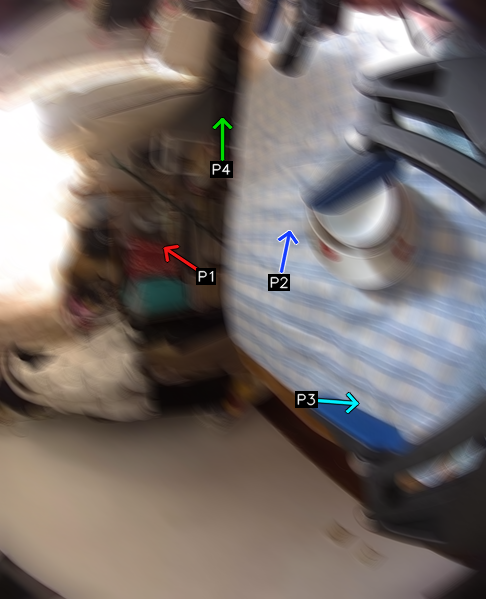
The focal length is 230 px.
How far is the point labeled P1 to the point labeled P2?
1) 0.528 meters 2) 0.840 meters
2

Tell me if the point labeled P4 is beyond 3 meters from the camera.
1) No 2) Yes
1

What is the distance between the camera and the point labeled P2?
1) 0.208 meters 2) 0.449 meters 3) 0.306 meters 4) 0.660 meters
2

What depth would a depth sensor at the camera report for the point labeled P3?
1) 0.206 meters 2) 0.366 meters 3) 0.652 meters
2

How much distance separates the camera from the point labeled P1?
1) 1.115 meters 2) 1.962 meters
1

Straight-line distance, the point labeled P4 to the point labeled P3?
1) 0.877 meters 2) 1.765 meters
2

